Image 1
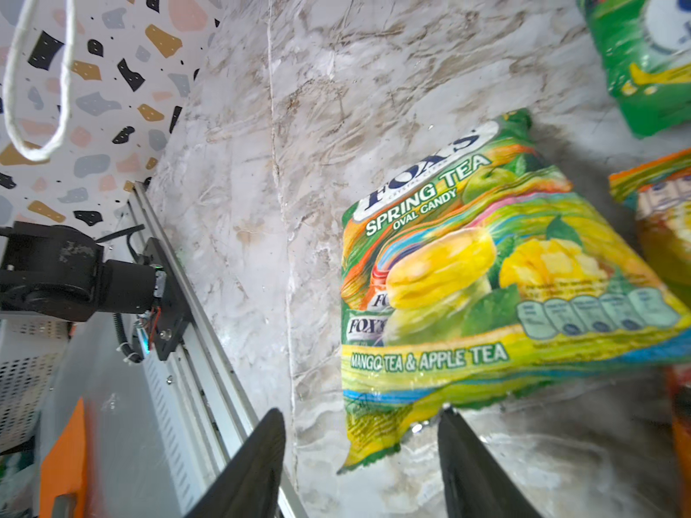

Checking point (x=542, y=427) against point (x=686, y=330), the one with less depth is point (x=686, y=330).
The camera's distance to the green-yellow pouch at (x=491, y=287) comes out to 0.103 m.
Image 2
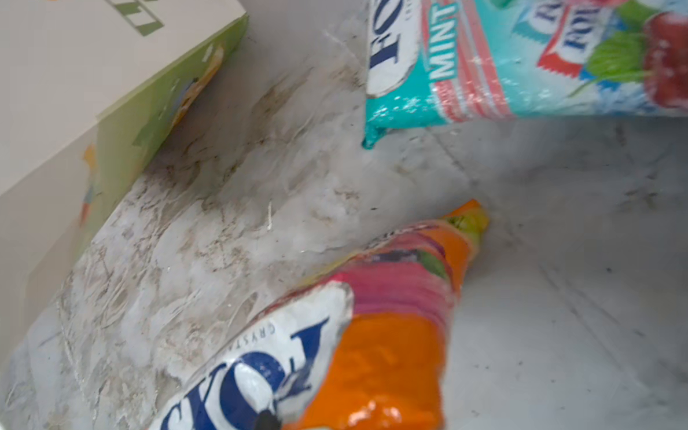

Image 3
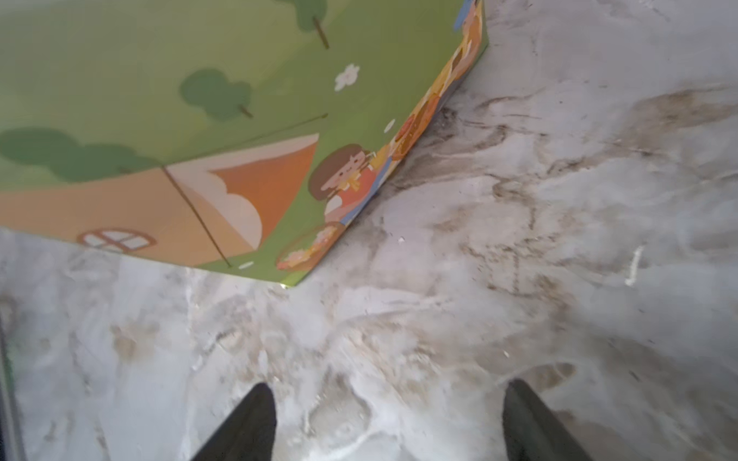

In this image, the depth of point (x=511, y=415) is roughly 0.094 m.
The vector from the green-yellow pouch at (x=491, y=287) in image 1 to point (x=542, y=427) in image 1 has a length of 0.085 m.
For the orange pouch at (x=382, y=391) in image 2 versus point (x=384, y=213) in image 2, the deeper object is point (x=384, y=213) in image 2.
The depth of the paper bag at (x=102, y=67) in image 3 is 0.081 m.
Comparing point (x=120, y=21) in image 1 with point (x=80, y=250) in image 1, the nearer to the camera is point (x=80, y=250) in image 1.
